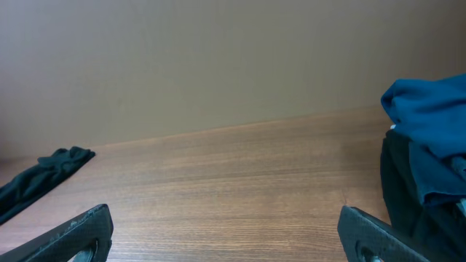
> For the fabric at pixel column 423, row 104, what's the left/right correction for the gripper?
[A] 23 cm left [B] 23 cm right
[B]
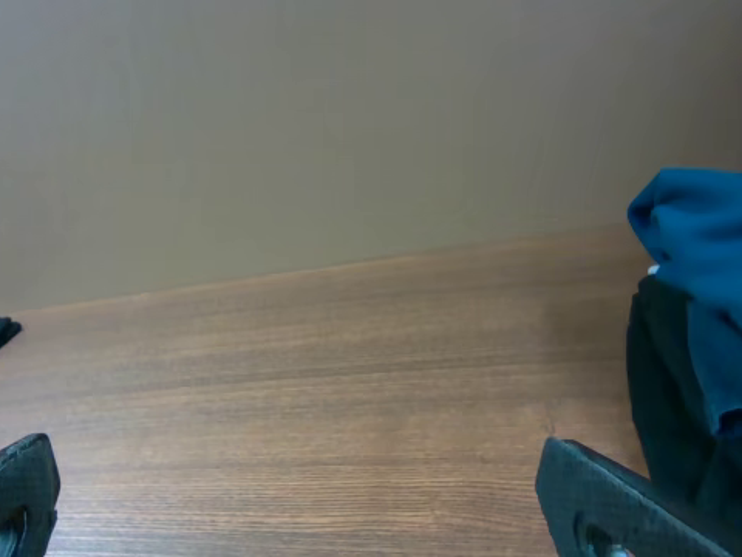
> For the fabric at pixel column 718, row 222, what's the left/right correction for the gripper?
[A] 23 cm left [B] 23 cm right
[B]
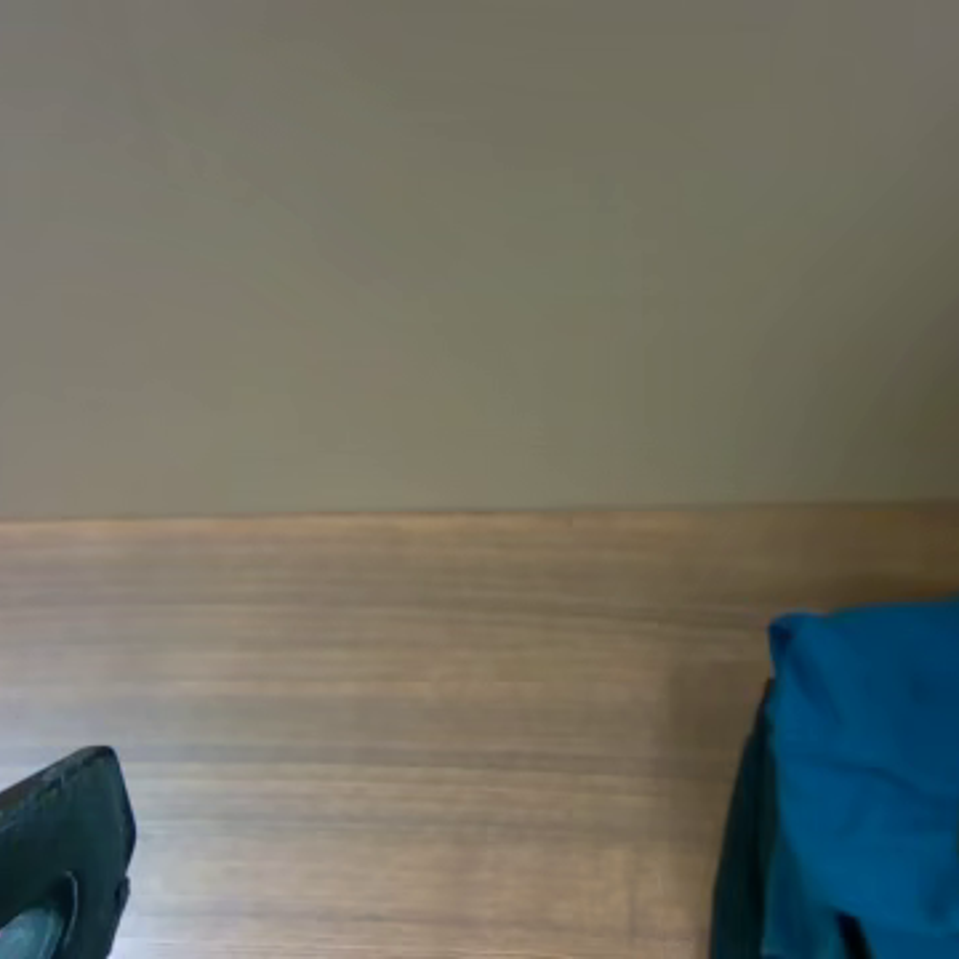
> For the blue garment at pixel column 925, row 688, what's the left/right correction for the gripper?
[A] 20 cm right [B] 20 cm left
[A]
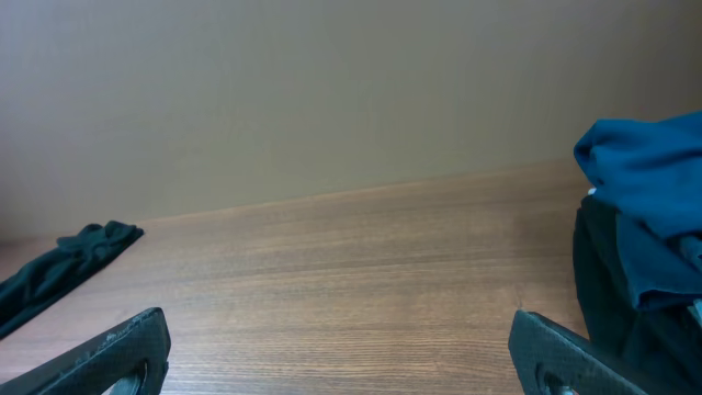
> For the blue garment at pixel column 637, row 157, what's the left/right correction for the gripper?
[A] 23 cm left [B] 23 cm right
[B]
